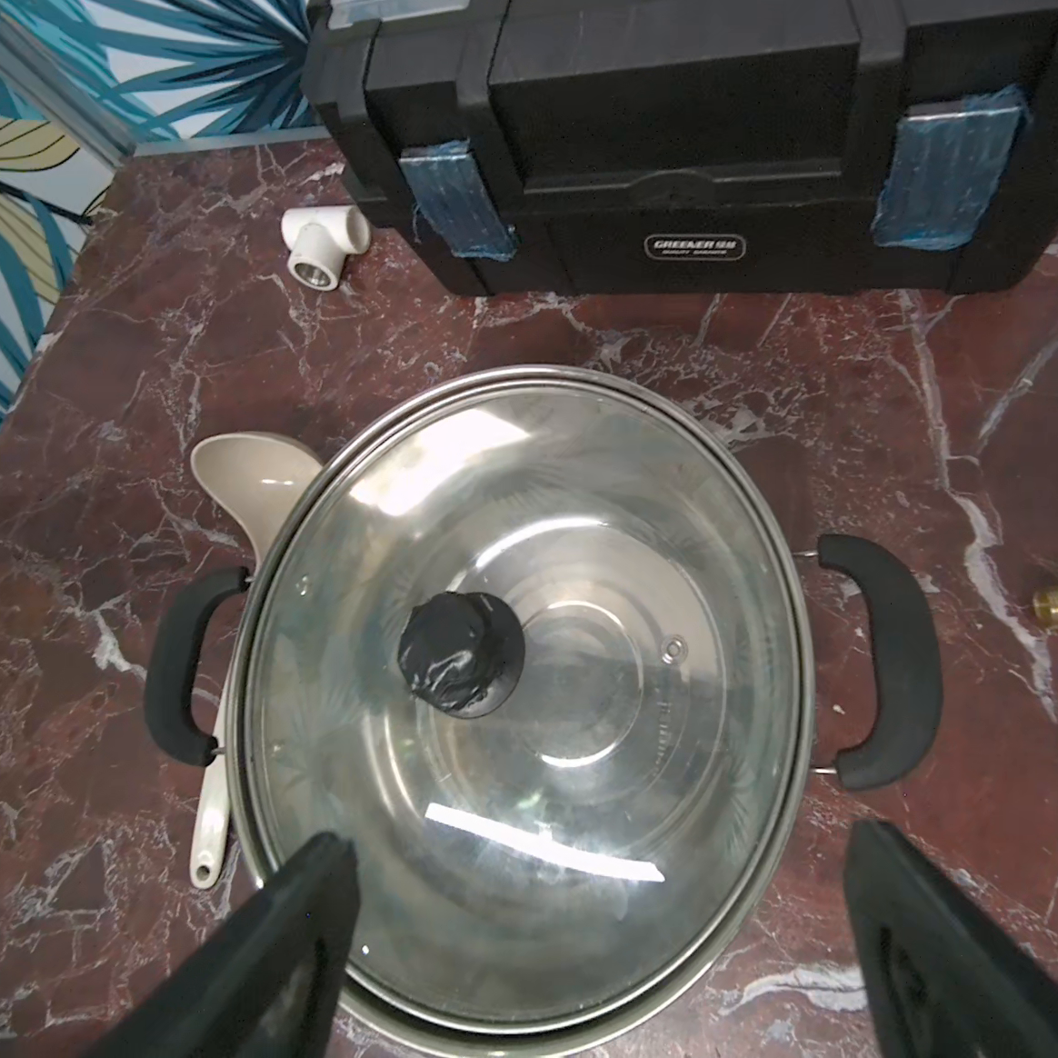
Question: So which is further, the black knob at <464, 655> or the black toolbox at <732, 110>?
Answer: The black toolbox, I'd say.

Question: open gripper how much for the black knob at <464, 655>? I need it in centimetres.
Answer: 4.6 cm

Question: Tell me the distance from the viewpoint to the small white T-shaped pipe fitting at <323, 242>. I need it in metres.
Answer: It's 0.488 m away.

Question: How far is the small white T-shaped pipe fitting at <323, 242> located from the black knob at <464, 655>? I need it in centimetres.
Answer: Roughly 40.3 cm in a straight line.

